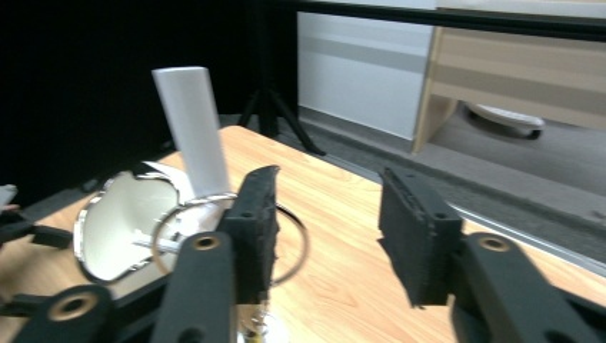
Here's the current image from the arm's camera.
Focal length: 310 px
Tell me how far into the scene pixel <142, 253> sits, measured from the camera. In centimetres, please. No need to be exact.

35cm

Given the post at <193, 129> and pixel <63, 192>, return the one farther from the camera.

Pixel <63, 192>

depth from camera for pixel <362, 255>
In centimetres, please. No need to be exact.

37cm

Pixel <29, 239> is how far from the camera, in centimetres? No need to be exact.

41cm

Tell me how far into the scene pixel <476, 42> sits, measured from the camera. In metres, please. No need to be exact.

1.20m

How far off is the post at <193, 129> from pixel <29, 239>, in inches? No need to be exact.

17in

